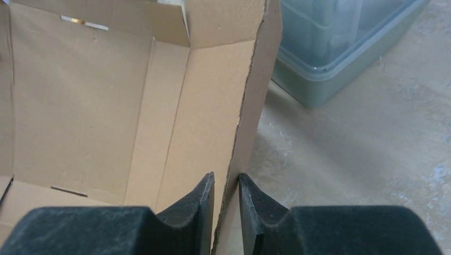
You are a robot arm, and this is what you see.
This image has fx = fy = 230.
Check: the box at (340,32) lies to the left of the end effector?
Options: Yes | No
No
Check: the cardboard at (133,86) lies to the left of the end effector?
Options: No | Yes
Yes
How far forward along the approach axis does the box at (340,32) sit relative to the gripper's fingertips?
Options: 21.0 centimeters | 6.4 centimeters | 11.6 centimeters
11.6 centimeters
